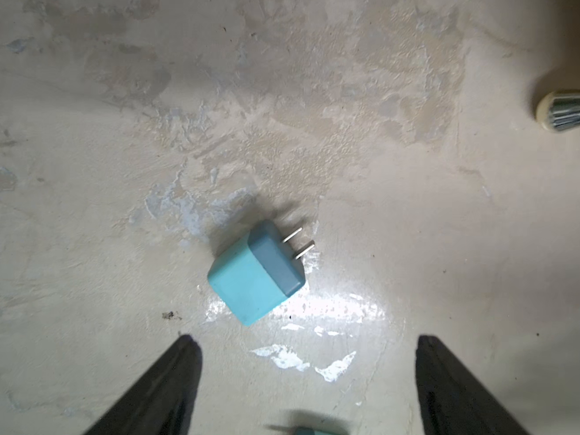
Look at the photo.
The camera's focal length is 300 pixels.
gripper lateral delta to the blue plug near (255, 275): left by 3.1 cm
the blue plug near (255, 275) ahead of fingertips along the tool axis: 6.4 cm
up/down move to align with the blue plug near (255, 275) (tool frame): down by 3.0 cm
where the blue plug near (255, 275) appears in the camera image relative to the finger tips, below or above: above
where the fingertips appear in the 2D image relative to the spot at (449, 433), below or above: above
